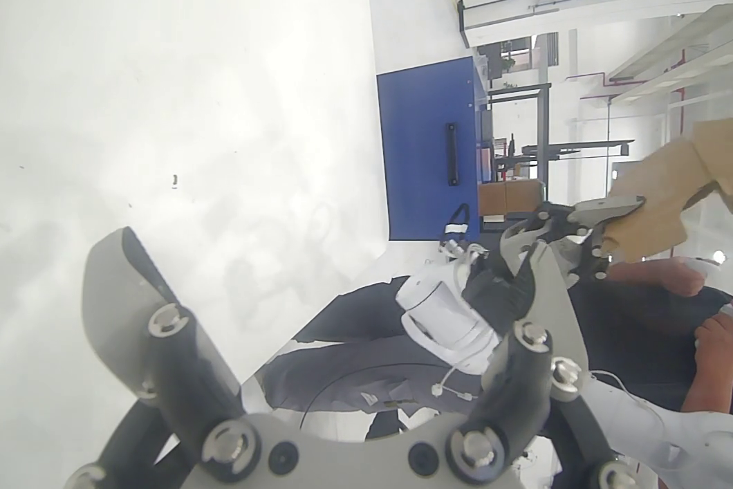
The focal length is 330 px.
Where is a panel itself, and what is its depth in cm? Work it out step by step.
Pixel: (424, 99)
Opposite edges: (425, 65), (436, 238)
Span in pixels = sqrt((436 - 425)^2 + (238 - 65)^2) = 173 px
True span: about 38.4 cm
Distance from the camera = focal length * true span / span in pixels = 330 * 38.4 / 173 = 73.2 cm
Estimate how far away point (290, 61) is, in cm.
41.7
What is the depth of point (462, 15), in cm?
542.6
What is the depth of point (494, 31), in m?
5.338
